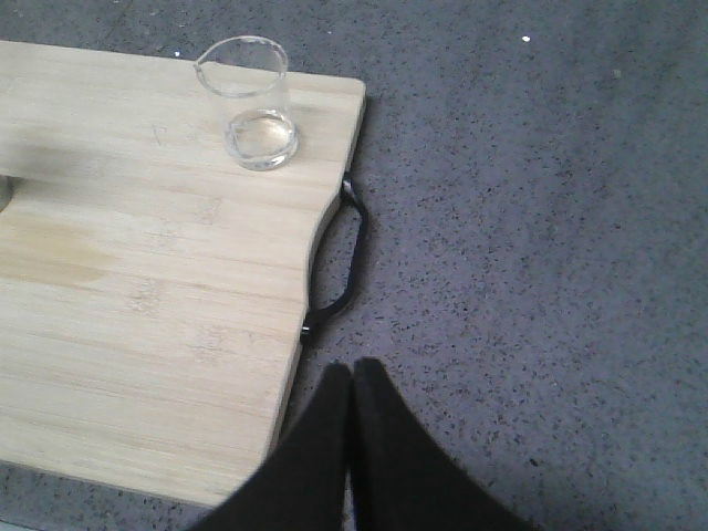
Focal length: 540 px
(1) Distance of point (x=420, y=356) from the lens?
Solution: 27.6 cm
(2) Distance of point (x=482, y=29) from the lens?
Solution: 42.9 cm
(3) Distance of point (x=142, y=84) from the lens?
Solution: 37.0 cm
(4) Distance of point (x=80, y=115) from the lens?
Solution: 35.4 cm
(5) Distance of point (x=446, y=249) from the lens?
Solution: 31.2 cm
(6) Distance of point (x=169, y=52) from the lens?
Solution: 41.8 cm
